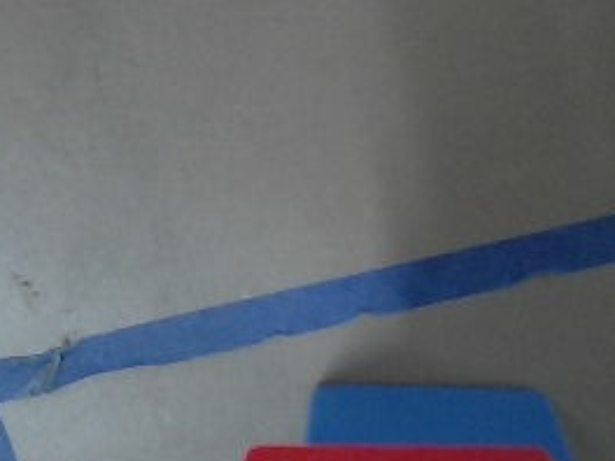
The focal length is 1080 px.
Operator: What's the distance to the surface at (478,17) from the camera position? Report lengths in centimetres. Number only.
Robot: 20.2
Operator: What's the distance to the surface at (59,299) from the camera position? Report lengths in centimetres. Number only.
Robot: 22.2
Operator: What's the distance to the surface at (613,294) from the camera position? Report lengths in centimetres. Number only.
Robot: 21.4
